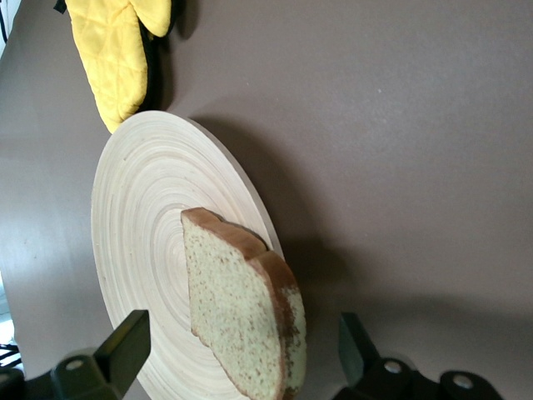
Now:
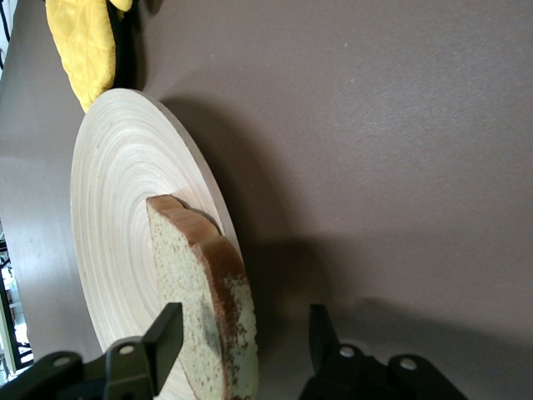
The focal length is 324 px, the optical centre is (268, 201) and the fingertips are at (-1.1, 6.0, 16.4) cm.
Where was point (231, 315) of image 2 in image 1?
[288, 319]
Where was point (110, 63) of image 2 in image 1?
[142, 83]
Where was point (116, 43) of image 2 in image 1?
[148, 65]
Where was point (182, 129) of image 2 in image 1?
[227, 152]
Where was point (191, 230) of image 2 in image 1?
[245, 246]
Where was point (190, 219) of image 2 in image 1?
[237, 234]
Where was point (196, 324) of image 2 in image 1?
[247, 327]
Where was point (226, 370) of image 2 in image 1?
[283, 365]
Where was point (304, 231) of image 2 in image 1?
[332, 234]
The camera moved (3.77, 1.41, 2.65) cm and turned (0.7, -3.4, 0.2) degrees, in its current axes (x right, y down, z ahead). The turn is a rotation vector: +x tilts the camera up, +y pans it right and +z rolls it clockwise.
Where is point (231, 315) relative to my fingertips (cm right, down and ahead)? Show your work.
In image 1: (288, 319)
Lens distortion: small
With the camera's turn undone = (288, 319) rotated by (-0.7, 3.4, -0.2) degrees = (308, 324)
Disparity in x = 308 - 231 = 77 px
Pixels from centre = 308 - 268 = 40 px
Depth = (focal length * move right - pixels from centre * move ahead) / disparity = (324 * 3.77 - 40 * 2.65) / 77 = (1221.48 - 106) / 77 = 1115.48 / 77 = 14.5 cm
Right of the camera = (x - centre x) * depth / focal length = (231 - 268) * 14.5 / 324 = -1.7 cm
Down from the camera = (y - centre y) * depth / focal length = (315 - 201) * 14.5 / 324 = 5.1 cm
Offset = (right, down, depth) - fingertips = (-1.7, 5.1, 14.5) - (-1.1, 6.0, 16.4) = (-0.6, -0.9, -1.9) cm
Would the fingertips close on that exact spot? maybe
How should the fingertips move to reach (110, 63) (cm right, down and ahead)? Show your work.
In image 1: (142, 83)
Lens distortion: small
With the camera's turn undone = (142, 83) rotated by (-0.7, 3.4, -0.2) degrees = (164, 90)
Disparity in x = 164 - 110 = 54 px
Pixels from centre = 164 - 268 = -104 px
Depth = (focal length * move right - pixels from centre * move ahead) / disparity = (324 * 3.77 - (-104) * 2.65) / 54 = (1221.48 - (-275.6)) / 54 = 1497.08 / 54 = 27.7 cm
Right of the camera ~ -13.8 cm
Down from the camera ~ -12.0 cm
Offset = (right, down, depth) - fingertips = (-13.8, -12.0, 27.7) - (-1.1, 6.0, 16.4) = (-12.7, -18.0, 11.3) cm
Would the fingertips close on that exact spot? no
